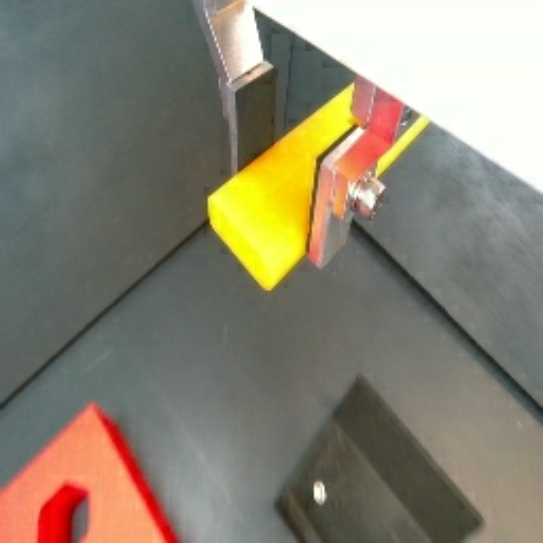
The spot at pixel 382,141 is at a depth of 0.113 m.
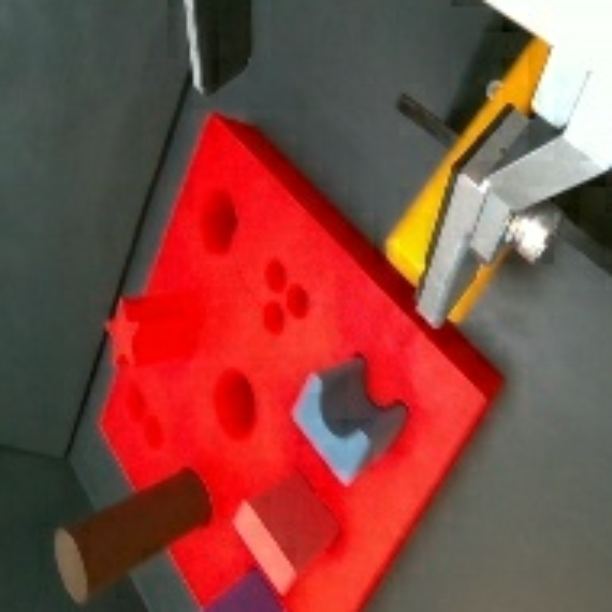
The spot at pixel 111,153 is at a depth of 0.429 m.
